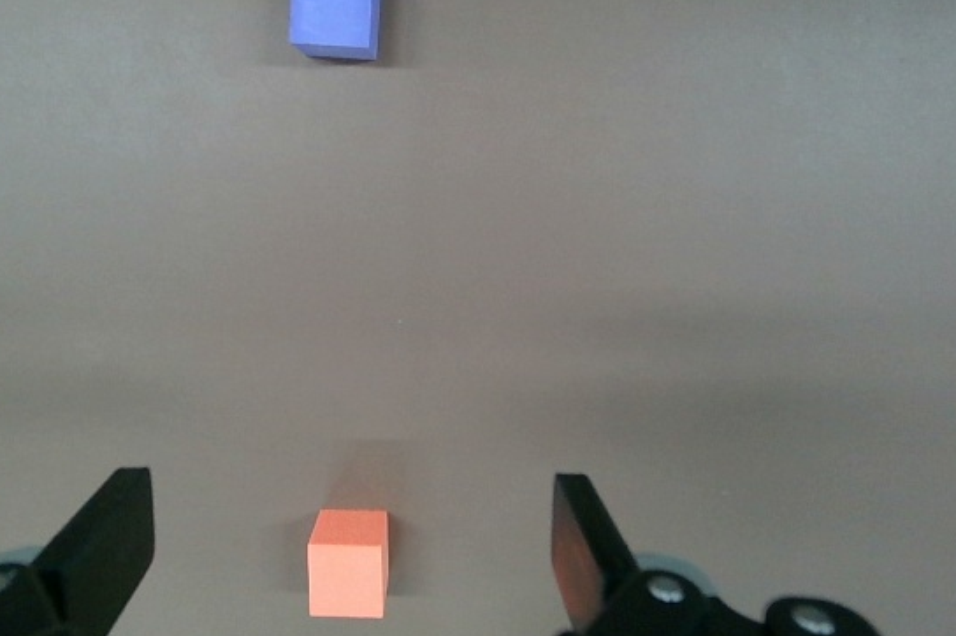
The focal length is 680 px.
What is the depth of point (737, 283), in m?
0.559
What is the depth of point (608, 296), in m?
0.566
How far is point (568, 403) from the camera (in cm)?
57.8
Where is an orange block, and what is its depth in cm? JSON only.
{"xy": [350, 538], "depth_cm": 56.2}
